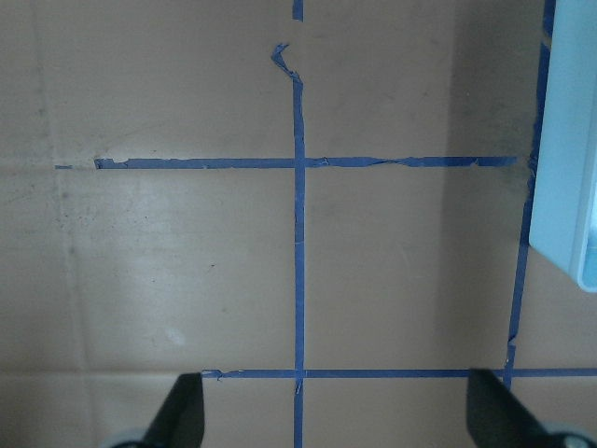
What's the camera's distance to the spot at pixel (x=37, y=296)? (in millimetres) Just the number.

476

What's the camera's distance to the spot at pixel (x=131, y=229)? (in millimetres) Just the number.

457

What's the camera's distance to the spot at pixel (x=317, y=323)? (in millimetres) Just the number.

481

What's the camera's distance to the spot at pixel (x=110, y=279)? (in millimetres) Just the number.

470

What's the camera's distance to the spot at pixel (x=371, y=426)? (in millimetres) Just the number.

511

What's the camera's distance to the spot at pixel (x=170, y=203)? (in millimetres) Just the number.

451

